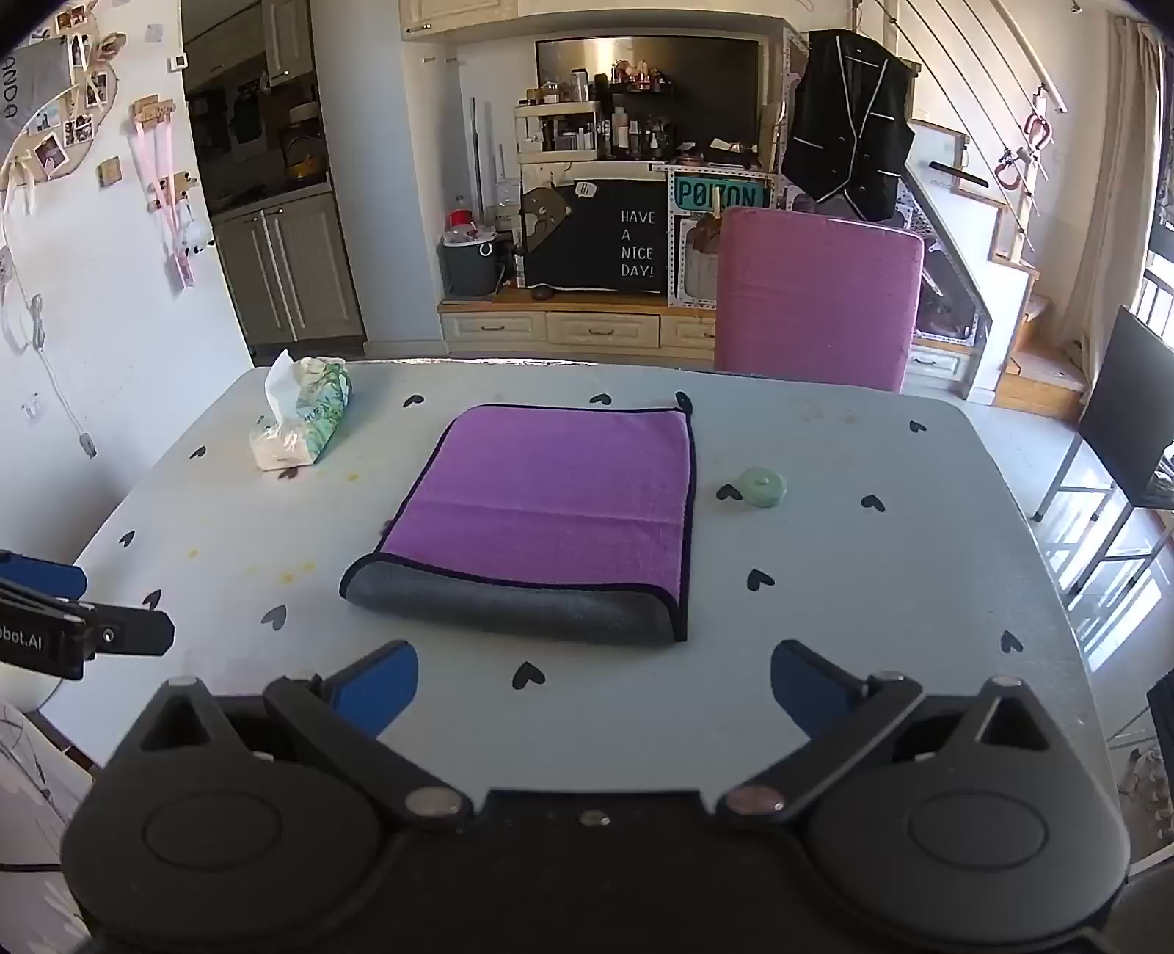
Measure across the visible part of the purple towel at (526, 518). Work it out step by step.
True span ≈ 28.9 cm
Edges: (399, 512), (689, 527)
Apparent span = √((689 - 399)² + (527 - 512)²) = 290 px
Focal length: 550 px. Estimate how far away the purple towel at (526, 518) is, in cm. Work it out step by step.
Distance = focal length × true span / apparent span = 550 × 28.9 / 290 = 54.8 cm
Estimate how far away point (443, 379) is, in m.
0.74
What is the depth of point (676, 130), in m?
1.89
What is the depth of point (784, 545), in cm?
48.8
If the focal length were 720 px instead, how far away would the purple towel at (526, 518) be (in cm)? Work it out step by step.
Distance = focal length × true span / apparent span = 720 × 28.9 / 290 = 71.8 cm
